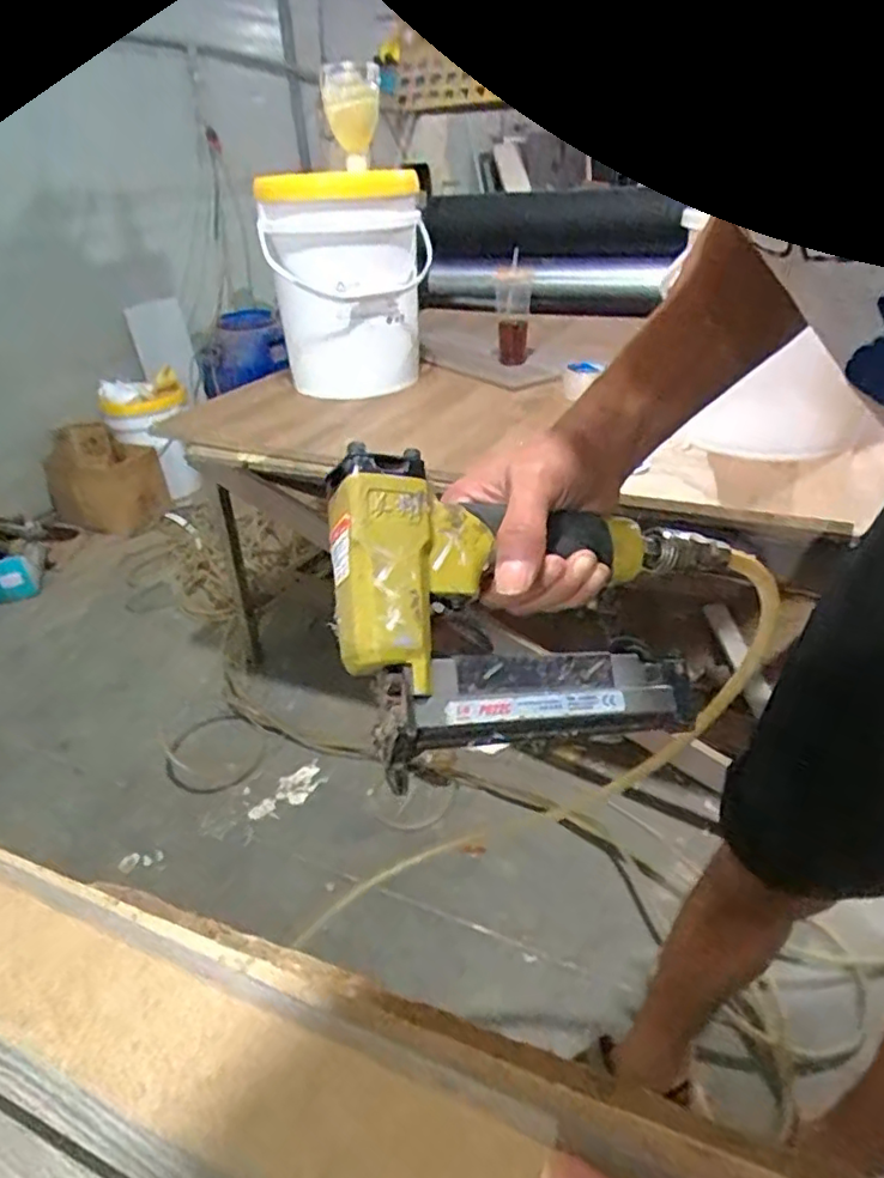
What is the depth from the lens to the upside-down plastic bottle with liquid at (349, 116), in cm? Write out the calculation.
Edges: (349, 60), (349, 172)
True size parallel to the image plane: about 19.2 cm
Size in the image = 172 - 60 = 112 px
Focal length: about 690 px
Depth = focal length * true size / size in the image = 690 * 19.2 / 112 = 118.3 cm
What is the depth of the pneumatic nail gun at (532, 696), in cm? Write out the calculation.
Edges: (341, 666), (685, 666)
True size parallel to the image plane: about 18.2 cm
Size in the image = 685 - 341 = 344 px
Depth = focal length * true size / size in the image = 690 * 18.2 / 344 = 36.5 cm
